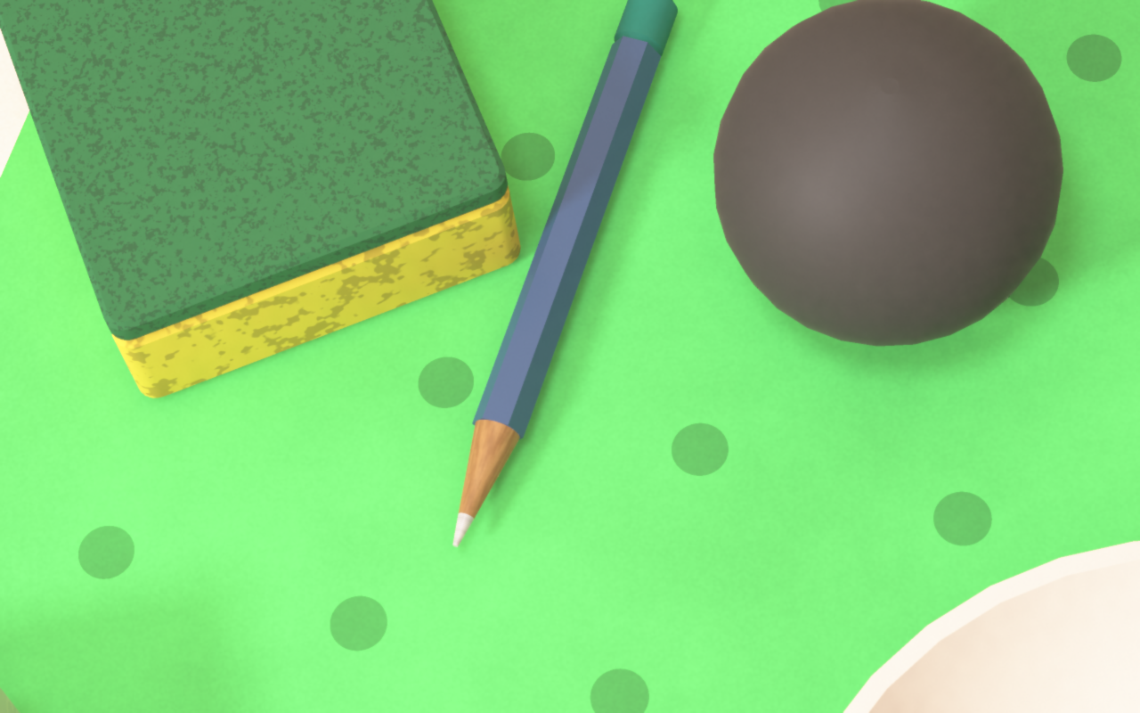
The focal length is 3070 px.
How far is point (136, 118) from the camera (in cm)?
51.4
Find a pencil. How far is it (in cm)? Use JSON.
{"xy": [564, 248], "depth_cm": 52.2}
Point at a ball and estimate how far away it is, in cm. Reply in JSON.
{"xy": [888, 172], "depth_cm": 47.3}
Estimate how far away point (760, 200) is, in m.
0.484
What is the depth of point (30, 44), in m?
0.522
